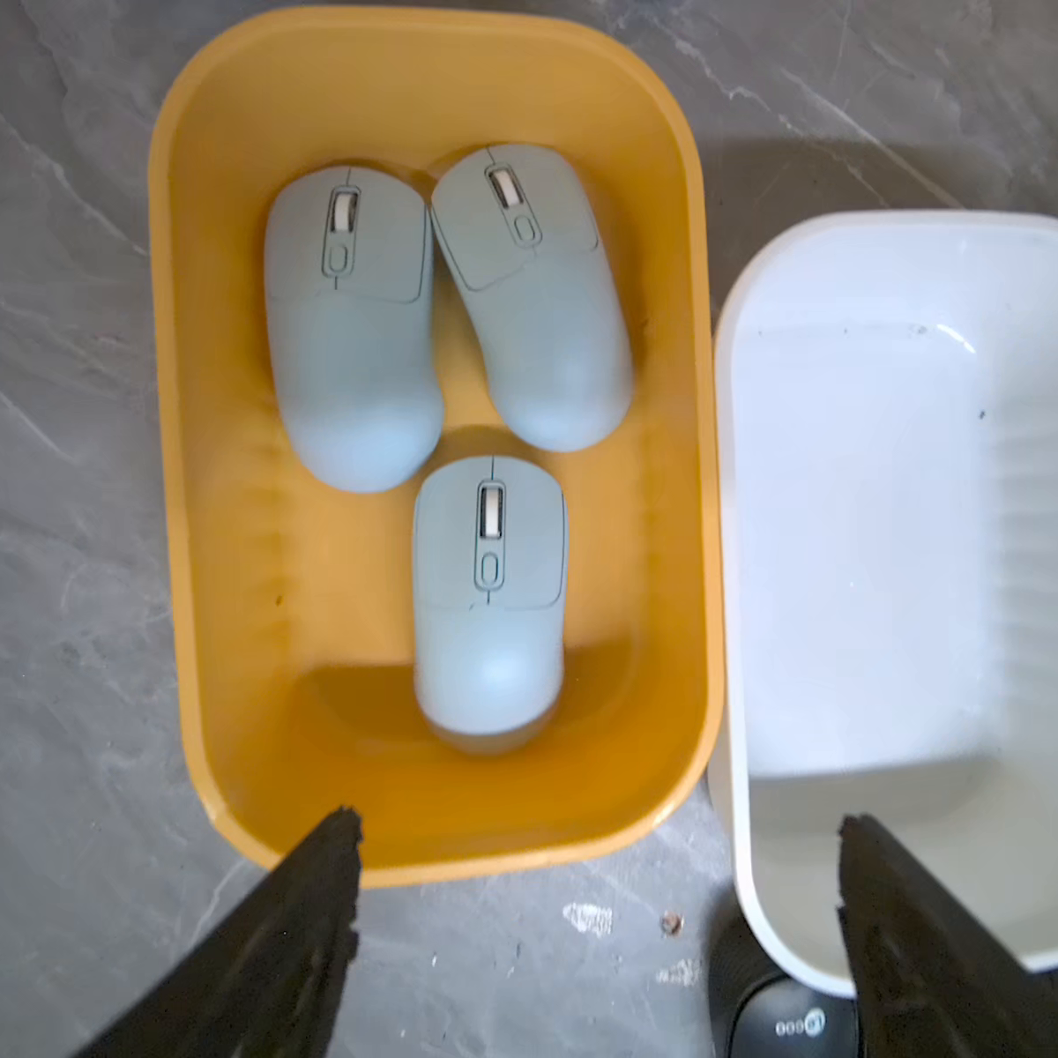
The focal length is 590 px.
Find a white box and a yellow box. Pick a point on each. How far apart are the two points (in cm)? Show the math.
White box: pixel (926, 514), depth ≈ 26.7 cm
Yellow box: pixel (167, 274), depth ≈ 16.8 cm
Offset across the image ≈ 28.0 cm
Depth offset = 26.7 - 16.8 = 9.9 cm
Distance = sqrt(offset across the image^2 + depth offset^2) = sqrt(28.0^2 + 9.9^2) = 29.7 cm
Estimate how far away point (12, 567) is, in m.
0.223
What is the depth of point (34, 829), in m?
0.225
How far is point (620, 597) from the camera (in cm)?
25.0
